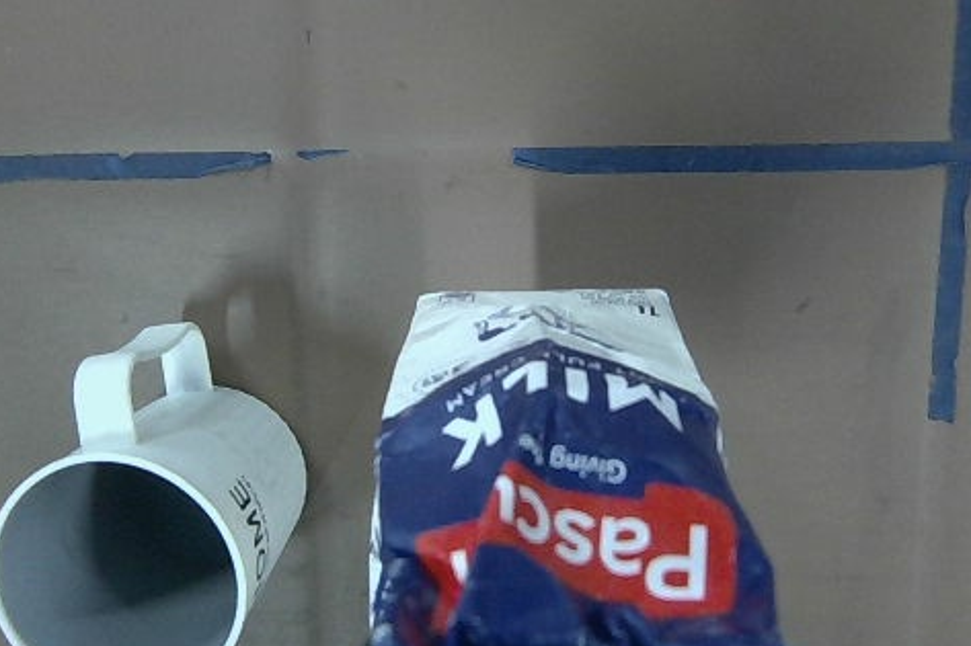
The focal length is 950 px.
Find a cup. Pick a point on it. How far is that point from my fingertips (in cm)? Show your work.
Where the fingertips would meet: at (557, 643), depth ~ 16.0 cm
Cup: at (136, 548), depth ~ 36.7 cm
Forward = object depth - fingertip depth = 36.7 - 16.0 = 20.7 cm
Right of the fingertips ~ -14.9 cm
Down from the fingertips ~ 4.1 cm
Total distance = sqrt(forward**2 + right**2 + down**2) = sqrt(20.7**2 + (-14.9)**2 + 4.1**2) = 25.8 cm
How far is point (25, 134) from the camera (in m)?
0.365
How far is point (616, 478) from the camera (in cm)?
14.2
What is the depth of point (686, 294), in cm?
37.0
